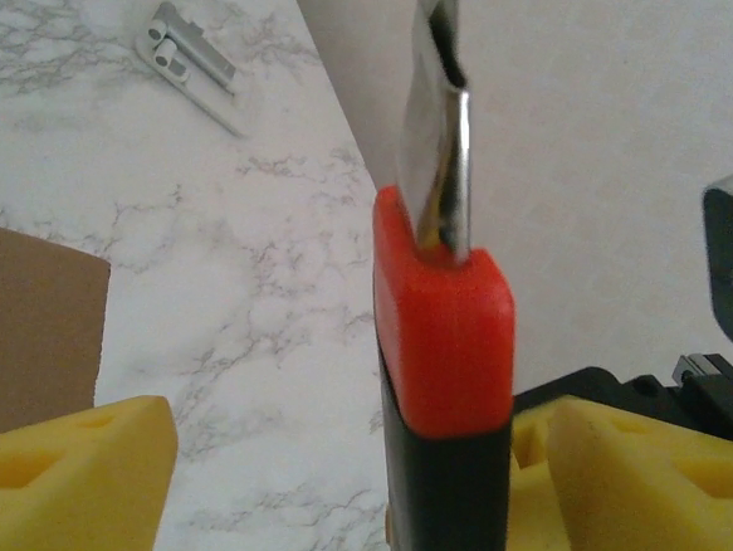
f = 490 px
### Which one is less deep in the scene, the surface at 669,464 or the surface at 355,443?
the surface at 669,464

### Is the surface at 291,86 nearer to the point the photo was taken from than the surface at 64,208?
no

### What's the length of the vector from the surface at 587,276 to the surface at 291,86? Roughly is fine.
38 cm

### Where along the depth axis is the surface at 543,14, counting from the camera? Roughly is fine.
49 cm

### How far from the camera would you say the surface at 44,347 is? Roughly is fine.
11 cm

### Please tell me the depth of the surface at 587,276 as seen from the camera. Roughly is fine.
55 cm

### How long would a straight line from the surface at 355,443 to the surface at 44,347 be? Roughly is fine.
36 cm

